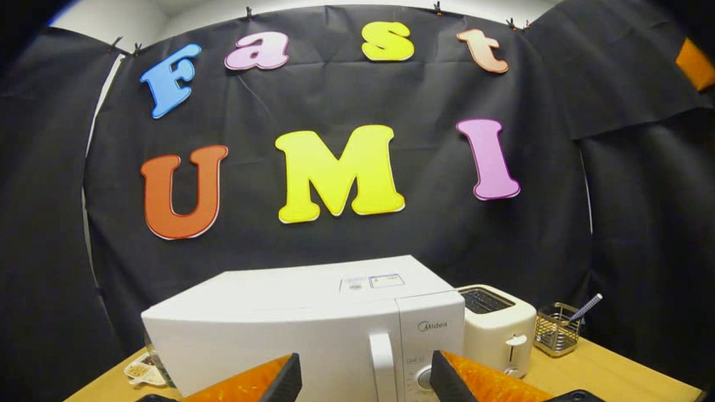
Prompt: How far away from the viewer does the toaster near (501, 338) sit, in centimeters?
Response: 28.9 cm or so.

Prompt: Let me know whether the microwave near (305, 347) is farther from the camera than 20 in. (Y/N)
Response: N

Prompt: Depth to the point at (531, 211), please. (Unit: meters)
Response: That's 0.722 m.

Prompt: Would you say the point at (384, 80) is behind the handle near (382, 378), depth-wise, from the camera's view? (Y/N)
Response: Y

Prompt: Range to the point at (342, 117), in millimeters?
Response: The point at (342, 117) sits about 768 mm away.

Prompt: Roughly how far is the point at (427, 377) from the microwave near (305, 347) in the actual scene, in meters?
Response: Around 0.139 m, point to point.

